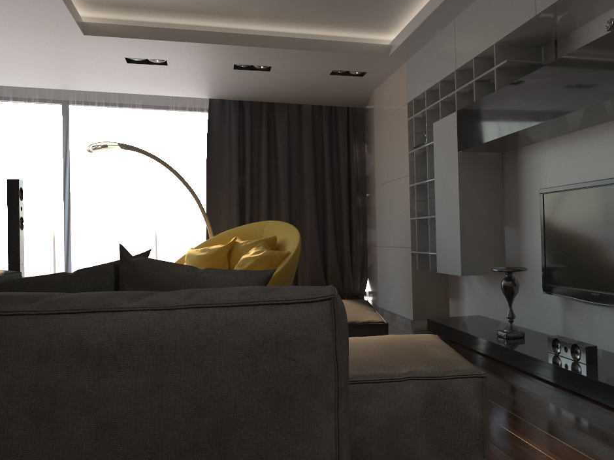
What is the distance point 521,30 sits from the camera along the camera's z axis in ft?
11.4

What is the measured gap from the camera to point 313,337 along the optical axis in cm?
148

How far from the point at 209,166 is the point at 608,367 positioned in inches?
209

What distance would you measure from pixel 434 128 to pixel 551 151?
4.16 ft

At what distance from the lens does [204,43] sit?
16.5 ft

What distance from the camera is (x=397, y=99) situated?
5.75 meters

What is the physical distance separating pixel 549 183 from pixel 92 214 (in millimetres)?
5332

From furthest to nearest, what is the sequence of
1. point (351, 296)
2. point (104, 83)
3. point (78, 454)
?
point (351, 296) → point (104, 83) → point (78, 454)

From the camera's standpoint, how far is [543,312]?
3873 mm

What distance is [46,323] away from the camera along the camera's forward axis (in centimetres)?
150

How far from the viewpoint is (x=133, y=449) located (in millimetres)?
1433

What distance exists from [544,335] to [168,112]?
5383 millimetres

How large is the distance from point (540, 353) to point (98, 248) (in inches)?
217

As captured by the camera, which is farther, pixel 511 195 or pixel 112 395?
pixel 511 195

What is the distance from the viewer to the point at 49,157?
7.03 metres

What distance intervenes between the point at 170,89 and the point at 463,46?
3604mm

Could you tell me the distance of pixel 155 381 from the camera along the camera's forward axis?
57.1 inches

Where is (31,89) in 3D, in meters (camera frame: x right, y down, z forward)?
(-3.11, -1.61, 6.98)

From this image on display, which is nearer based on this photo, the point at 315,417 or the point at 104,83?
the point at 315,417

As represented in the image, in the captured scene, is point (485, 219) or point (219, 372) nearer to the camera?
point (219, 372)

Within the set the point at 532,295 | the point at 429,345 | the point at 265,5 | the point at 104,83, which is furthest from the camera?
the point at 104,83

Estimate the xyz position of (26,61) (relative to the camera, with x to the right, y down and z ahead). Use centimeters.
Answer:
(-254, -155, 561)

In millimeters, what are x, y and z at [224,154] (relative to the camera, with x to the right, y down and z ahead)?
(-999, -922, 7221)
